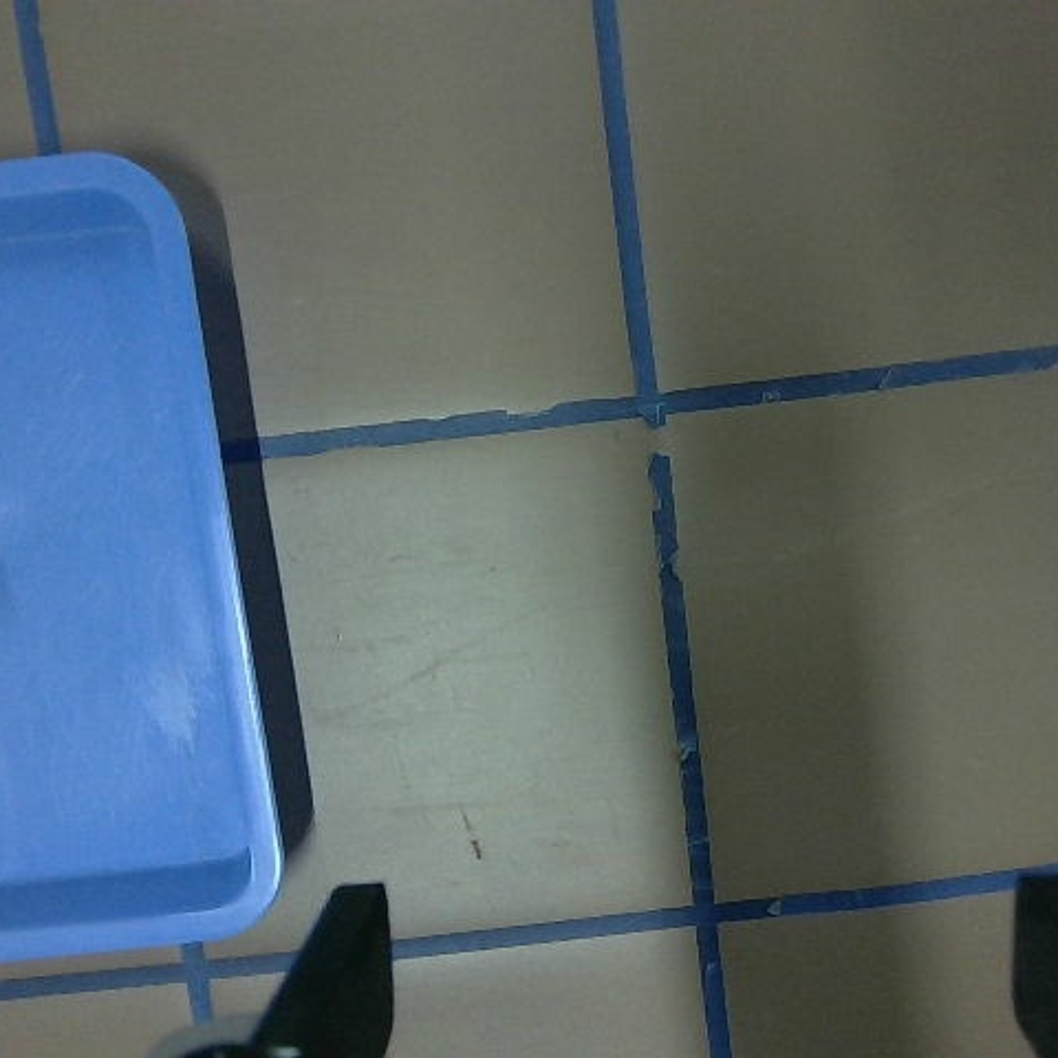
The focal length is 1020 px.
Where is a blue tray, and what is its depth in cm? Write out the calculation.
Location: (82, 706)
Edges: (91, 155), (91, 951)
Size in pixels = 951 - 155 = 796 px
Physical size ≈ 33.3 cm
Depth = focal length · physical size / size in pixels = 1020 · 33.3 / 796 = 42.7 cm
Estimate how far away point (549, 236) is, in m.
0.435
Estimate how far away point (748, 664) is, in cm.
46.1
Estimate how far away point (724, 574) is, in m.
0.456
